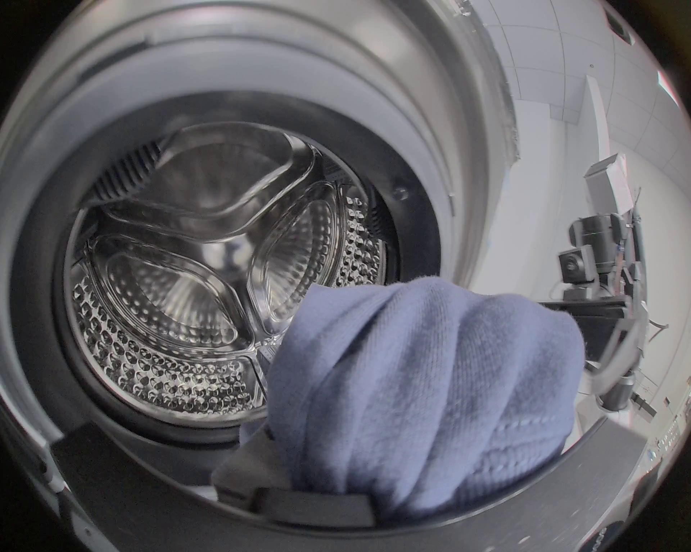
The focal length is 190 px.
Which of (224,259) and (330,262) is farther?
(330,262)

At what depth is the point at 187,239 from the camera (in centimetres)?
23.7

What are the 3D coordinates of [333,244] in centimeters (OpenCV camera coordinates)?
(-3.1, -7.7, 45.6)

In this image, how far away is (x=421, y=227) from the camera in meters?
0.126

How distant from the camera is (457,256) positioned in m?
0.173

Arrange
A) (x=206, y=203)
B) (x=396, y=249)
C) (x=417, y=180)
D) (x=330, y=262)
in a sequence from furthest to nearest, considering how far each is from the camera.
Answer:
1. (x=330, y=262)
2. (x=206, y=203)
3. (x=396, y=249)
4. (x=417, y=180)

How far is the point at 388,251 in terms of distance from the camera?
204 mm

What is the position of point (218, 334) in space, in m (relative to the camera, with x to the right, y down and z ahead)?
(-0.272, 0.124, 0.341)

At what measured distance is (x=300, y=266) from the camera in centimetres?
43.4

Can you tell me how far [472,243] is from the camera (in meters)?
0.179

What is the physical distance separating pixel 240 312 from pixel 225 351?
0.111 metres

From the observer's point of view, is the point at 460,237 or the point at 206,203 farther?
the point at 206,203

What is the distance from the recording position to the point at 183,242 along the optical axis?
9.27 inches

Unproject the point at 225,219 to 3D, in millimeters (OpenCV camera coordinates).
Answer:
(-194, -92, 263)

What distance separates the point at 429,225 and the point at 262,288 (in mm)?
335

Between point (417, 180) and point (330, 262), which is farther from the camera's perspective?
point (330, 262)

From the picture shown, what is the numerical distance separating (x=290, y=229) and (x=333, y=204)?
0.117 m

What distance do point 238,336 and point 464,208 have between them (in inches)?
17.95

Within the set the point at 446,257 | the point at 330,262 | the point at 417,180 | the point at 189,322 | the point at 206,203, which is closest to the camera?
the point at 417,180

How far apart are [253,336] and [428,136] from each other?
45.5 centimetres

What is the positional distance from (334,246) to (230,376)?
1.246 ft

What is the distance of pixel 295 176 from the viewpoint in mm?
320

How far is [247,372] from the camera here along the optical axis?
35.4 centimetres
